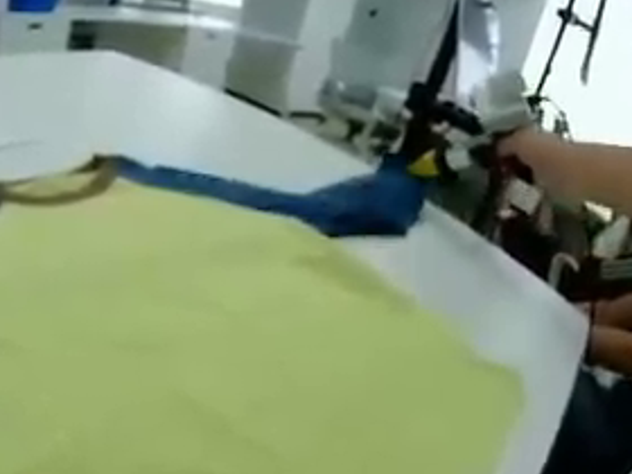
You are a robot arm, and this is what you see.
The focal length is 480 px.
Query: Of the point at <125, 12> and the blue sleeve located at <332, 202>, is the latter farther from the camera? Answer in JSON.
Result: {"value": false}
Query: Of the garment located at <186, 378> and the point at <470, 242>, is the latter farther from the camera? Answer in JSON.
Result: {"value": true}
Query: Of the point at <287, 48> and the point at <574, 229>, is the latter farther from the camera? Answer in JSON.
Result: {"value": false}
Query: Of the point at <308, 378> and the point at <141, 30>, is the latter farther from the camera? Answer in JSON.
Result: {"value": true}
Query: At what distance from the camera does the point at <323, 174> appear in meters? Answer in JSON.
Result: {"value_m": 0.628}
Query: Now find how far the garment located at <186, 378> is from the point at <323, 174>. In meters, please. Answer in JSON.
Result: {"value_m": 0.425}
